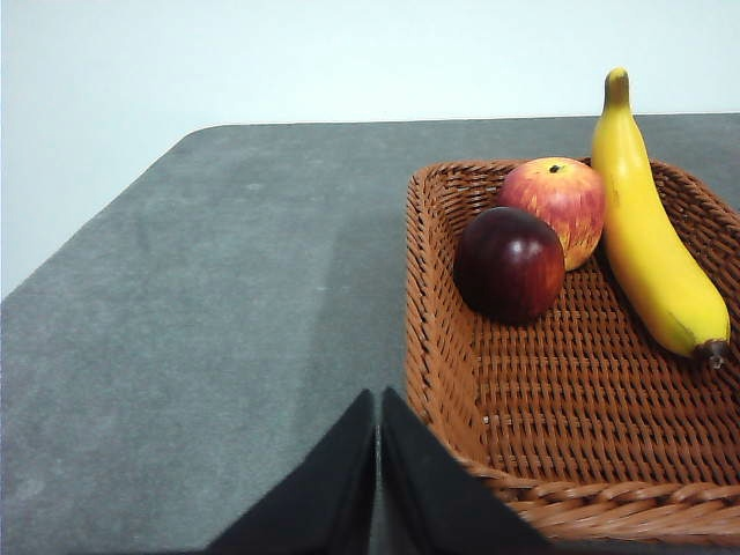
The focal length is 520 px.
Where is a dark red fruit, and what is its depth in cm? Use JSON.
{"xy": [509, 264], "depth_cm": 28.6}
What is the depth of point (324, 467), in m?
0.087
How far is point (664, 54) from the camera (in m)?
0.654
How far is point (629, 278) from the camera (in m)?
0.314
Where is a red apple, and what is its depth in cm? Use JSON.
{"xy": [561, 205], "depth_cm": 32.1}
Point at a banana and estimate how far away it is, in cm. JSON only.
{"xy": [653, 237], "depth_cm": 31.5}
